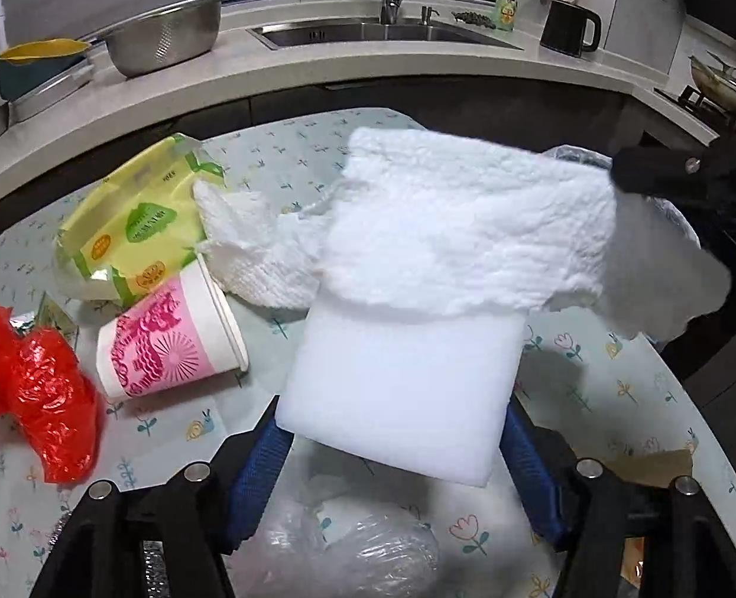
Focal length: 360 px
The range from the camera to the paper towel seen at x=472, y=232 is 111mm.
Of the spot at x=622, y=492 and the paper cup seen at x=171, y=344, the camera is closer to the spot at x=622, y=492.
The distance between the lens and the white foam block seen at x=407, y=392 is 99mm.
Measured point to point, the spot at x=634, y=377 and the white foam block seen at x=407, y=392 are 199mm apart.
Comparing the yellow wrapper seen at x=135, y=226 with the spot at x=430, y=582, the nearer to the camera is the spot at x=430, y=582.
